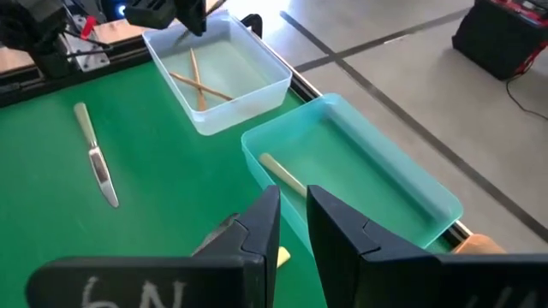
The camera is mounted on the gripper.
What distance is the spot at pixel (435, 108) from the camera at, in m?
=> approx. 1.849 metres
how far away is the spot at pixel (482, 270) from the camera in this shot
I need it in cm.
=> approx. 3.5 centimetres
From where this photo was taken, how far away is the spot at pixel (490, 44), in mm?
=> approx. 2078 millimetres
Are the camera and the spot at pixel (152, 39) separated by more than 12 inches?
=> yes
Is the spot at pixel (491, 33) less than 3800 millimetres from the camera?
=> yes
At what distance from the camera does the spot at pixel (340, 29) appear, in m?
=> approx. 2.420 metres
